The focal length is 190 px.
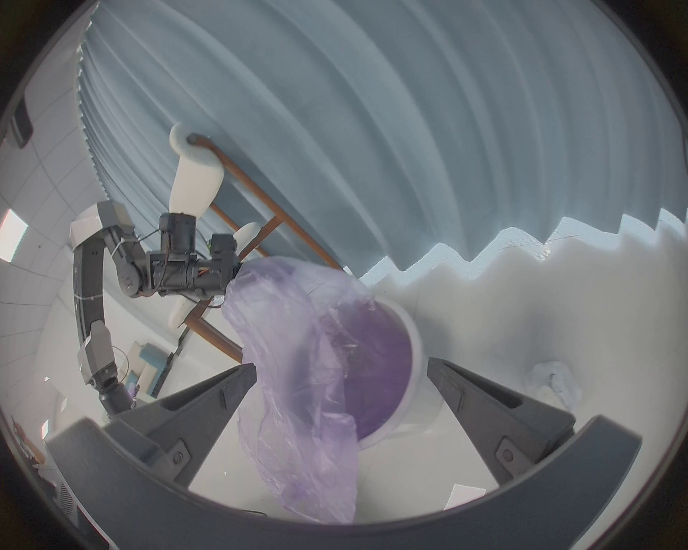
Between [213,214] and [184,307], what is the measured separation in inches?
23.40

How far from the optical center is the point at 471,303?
38.3 centimetres

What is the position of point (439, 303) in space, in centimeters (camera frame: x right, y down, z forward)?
(25.2, 7.2, 44.7)

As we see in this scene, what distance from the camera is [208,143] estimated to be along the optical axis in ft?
1.173

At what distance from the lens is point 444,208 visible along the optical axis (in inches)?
15.54

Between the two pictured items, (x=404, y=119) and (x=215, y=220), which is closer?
(x=404, y=119)

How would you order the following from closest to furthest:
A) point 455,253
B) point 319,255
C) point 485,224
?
point 485,224 → point 455,253 → point 319,255

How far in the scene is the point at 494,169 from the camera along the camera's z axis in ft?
1.036

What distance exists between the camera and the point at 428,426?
277 mm

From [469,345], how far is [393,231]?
343mm

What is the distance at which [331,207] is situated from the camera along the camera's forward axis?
55.2 cm

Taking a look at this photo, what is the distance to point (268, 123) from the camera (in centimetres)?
39.3

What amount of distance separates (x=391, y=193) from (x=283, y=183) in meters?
0.306

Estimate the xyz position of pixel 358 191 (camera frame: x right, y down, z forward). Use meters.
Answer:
(0.038, -0.207, 0.430)

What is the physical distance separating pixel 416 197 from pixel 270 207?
417 mm

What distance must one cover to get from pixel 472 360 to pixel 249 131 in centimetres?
77.4

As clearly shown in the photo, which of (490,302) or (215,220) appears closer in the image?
(490,302)

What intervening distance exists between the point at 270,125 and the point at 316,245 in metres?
0.391

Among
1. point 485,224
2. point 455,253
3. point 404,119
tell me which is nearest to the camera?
point 404,119

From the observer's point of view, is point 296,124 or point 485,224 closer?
point 296,124

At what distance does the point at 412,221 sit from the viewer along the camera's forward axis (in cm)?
49.2

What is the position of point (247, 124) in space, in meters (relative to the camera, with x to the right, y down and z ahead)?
(-0.260, -0.410, 0.381)

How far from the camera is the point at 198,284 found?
0.237 m
